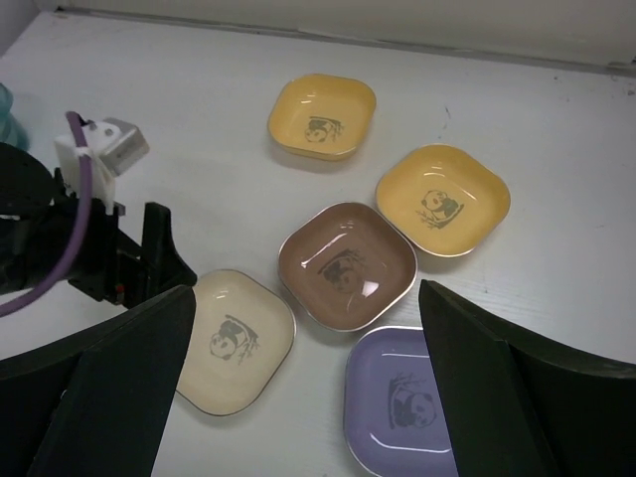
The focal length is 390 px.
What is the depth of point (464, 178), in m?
0.52
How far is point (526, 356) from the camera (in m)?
0.08
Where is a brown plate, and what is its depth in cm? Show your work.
Pixel: (348, 265)
Edge pixels: (302, 304), (391, 226)
Apparent size = sqrt((391 - 302)^2 + (304 - 226)^2) = 118 px
Physical size ≈ 14.0 cm
Depth = focal length * physical size / apparent size = 390 * 14.0 / 118 = 46.3 cm
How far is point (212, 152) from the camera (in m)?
0.58
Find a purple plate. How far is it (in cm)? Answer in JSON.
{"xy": [396, 432], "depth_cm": 39.7}
